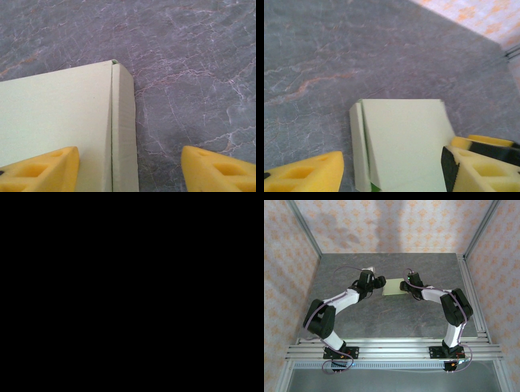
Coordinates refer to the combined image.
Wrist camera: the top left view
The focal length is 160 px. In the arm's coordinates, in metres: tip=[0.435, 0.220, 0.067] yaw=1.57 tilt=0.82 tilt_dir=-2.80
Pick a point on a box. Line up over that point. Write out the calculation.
Box: at (56, 115)
Spot straight below the gripper: (148, 150)
Error right in the image ≈ -0.057 m
Error up in the image ≈ 0.025 m
Image right, in the arm's axes = (cos(yaw), sin(yaw)) = (cos(1.57), sin(1.57)) = (0.001, 1.000)
Image up, in the arm's axes = (-sin(yaw), cos(yaw)) = (-1.000, 0.001)
Move = error right × image right + error up × image up = -0.057 × (0.001, 1.000) + 0.025 × (-1.000, 0.001) = (-0.025, -0.057) m
Goal = tip + move = (0.435, 0.220) + (-0.025, -0.057) = (0.410, 0.163) m
Distance to move = √((-0.025)² + (-0.057)²) = 0.062 m
Lined up before moving (within 0.02 m)? 0.062 ≥ 0.02, so no
